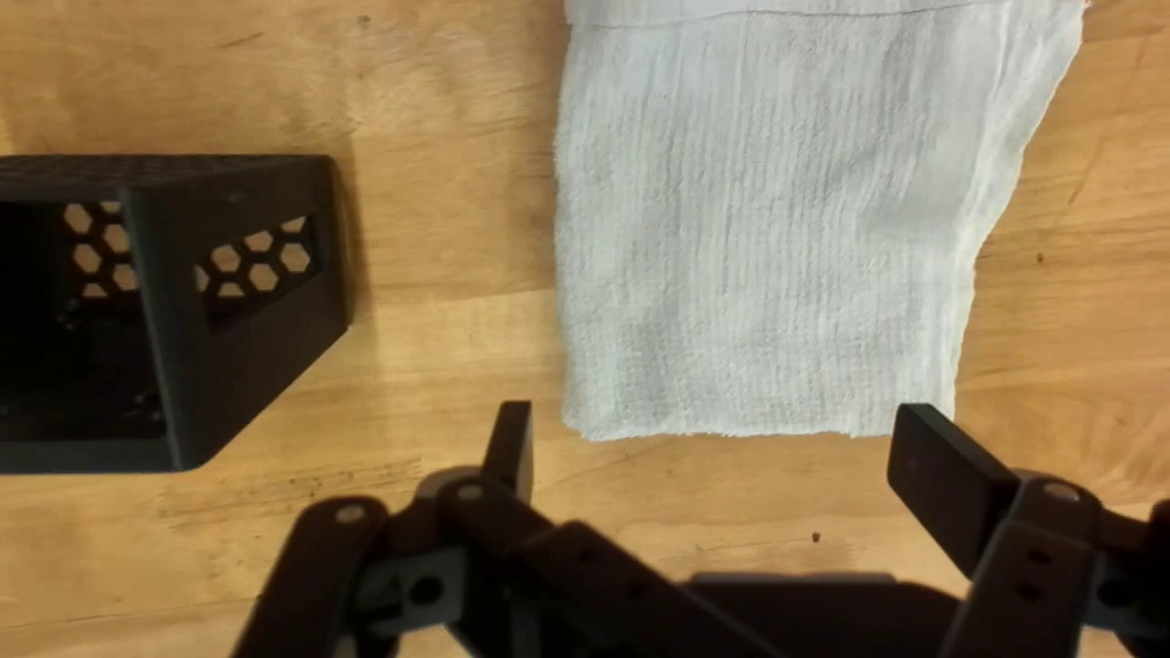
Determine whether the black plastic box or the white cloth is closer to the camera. The black plastic box.
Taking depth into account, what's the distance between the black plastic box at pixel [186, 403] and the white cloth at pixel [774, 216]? ~22.8 centimeters.
